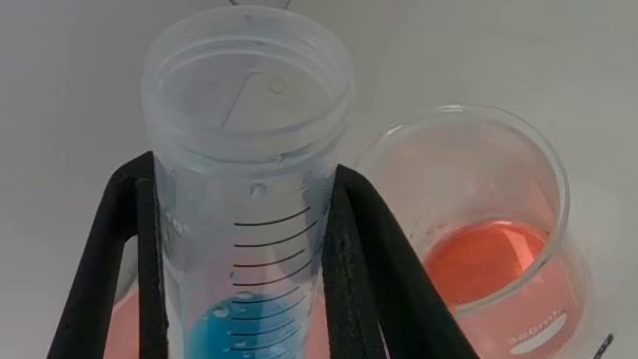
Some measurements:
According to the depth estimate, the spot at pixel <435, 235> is 0.348 m from the camera.
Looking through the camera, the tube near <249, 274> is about 0.117 m away.
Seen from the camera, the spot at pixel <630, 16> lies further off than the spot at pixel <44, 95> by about 0.050 m.
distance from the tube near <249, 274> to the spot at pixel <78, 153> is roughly 0.271 m
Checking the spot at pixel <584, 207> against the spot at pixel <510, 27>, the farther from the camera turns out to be the spot at pixel <510, 27>.
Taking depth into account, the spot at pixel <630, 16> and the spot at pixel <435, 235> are 0.149 m apart.
